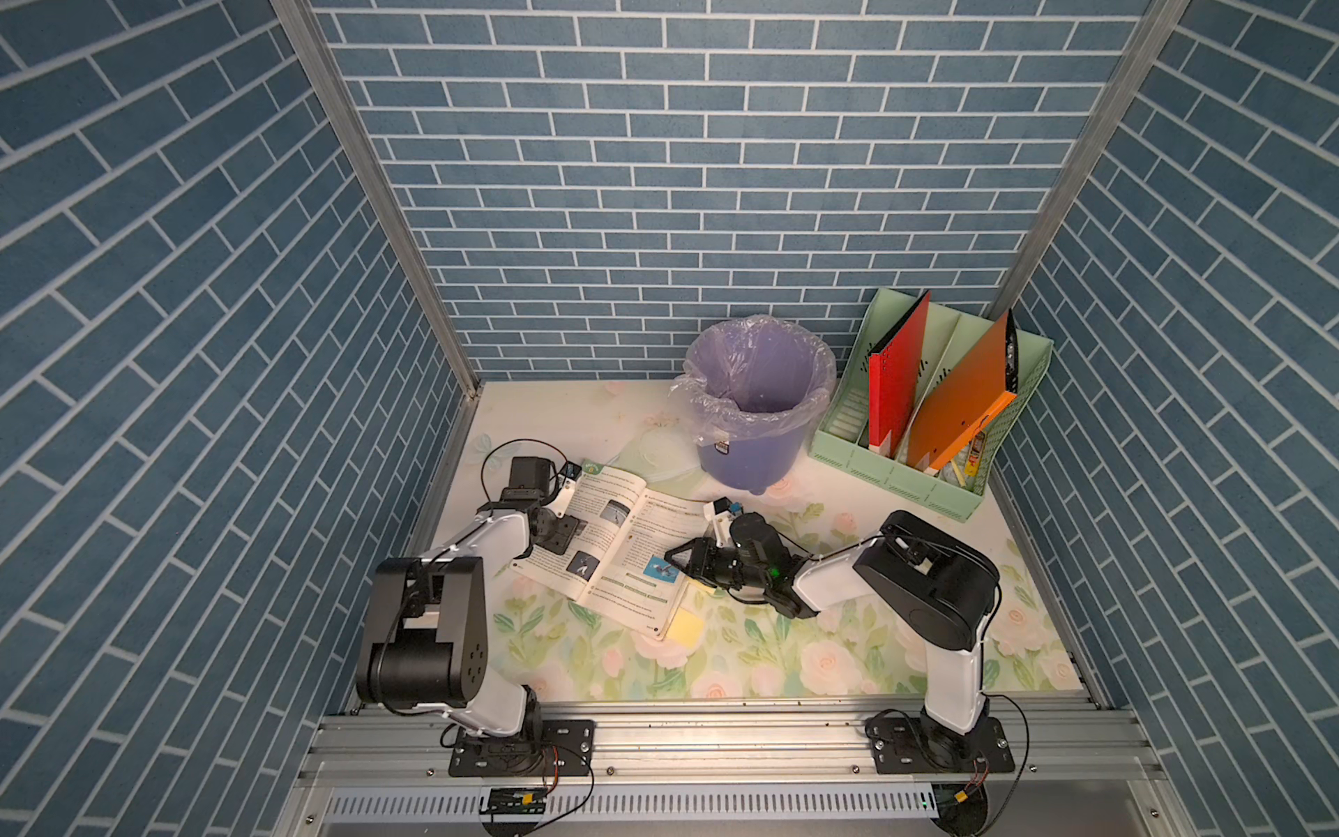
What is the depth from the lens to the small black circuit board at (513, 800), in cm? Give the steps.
Actual size ≈ 9.3 cm
Opposite edges: (479, 800), (547, 800)
Apparent size = 547 - 479 = 68 px
Focal length ≈ 510 px
Distance from the camera = focal length · actual size / apparent size = 510 · 9.3 / 68 = 69.8 cm
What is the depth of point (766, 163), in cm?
87.6
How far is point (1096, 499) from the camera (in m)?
0.85
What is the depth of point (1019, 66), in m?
0.78
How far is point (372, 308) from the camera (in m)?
0.90
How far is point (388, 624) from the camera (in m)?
0.46
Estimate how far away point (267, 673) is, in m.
0.67
